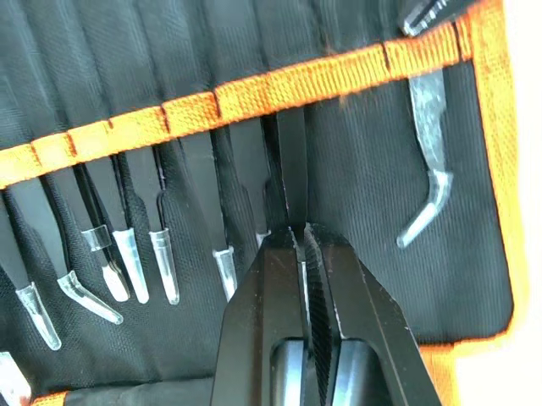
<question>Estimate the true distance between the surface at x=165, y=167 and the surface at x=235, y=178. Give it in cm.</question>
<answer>2.1</answer>
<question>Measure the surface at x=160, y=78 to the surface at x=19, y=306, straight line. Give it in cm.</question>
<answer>9.9</answer>
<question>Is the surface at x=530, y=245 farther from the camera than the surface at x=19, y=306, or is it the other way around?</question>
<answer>surface at x=19, y=306</answer>
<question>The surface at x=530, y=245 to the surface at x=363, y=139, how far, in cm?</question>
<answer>5.9</answer>
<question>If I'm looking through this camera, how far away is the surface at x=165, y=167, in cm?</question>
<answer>9.7</answer>
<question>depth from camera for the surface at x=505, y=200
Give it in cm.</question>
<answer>9.2</answer>
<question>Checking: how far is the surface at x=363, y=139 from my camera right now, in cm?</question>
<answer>9.2</answer>
